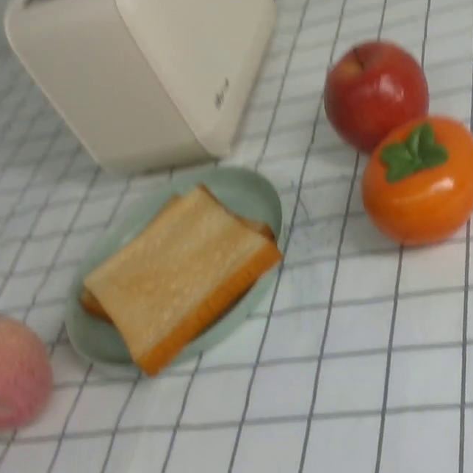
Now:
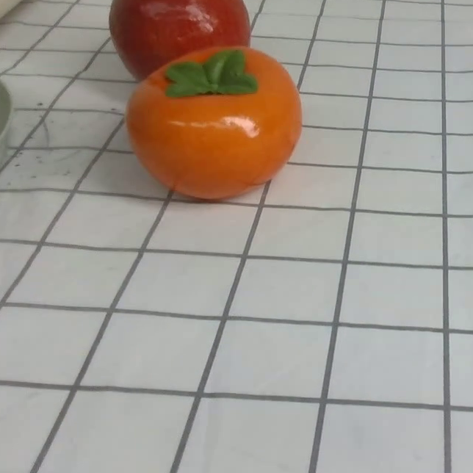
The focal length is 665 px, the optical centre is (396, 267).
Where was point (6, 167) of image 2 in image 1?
[288, 245]
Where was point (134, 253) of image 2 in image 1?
[391, 301]
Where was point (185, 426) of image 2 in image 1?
[459, 428]
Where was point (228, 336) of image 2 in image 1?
[471, 357]
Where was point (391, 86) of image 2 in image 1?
out of view
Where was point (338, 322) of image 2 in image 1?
out of view
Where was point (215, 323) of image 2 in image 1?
[459, 349]
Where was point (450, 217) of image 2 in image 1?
out of view
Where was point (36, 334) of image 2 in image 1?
[349, 375]
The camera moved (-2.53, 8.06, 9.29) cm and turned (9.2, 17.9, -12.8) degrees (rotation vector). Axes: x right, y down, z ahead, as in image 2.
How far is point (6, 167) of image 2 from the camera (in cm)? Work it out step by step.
Same point in image 1: (288, 245)
Lens distortion: small
Corrected for the turn = (288, 245) rotated by (-9.2, -17.9, 12.8) degrees = (52, 304)
Parallax in y = 304 - 167 = 137 px
Pixels from centre = 304 - 267 = 37 px
Depth = (focal length × move down - pixels from centre × move ahead) / parallax = (665 × 8.06 - 37 × 9.29) / 137 = (5359.9 - 343.73) / 137 = 5016.17 / 137 = 36.6 cm
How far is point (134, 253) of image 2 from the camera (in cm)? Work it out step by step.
Same point in image 1: (391, 301)
Lens distortion: small
Corrected for the turn = (391, 301) rotated by (-9.2, -17.9, 12.8) degrees = (154, 388)
Parallax in y = 388 - 253 = 135 px
Pixels from centre = 388 - 267 = 121 px
Depth = (focal length × move down - pixels from centre × move ahead) / parallax = (665 × 8.06 - 121 × 9.29) / 135 = (5359.9 - 1124.09) / 135 = 4235.81 / 135 = 31.4 cm
